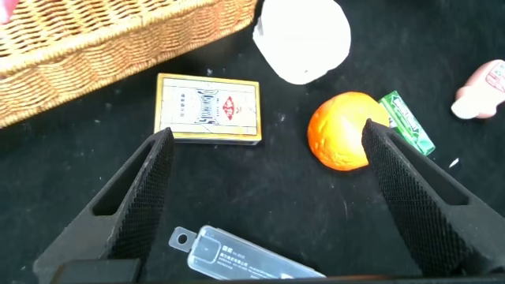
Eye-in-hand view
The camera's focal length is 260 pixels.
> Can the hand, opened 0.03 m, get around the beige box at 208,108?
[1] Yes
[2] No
2
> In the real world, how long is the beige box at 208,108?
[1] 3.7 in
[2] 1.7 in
1
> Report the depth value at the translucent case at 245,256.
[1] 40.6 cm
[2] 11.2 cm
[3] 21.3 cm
3
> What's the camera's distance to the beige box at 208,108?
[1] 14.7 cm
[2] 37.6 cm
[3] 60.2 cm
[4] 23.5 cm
4
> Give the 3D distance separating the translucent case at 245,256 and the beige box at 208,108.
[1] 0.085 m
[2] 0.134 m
2
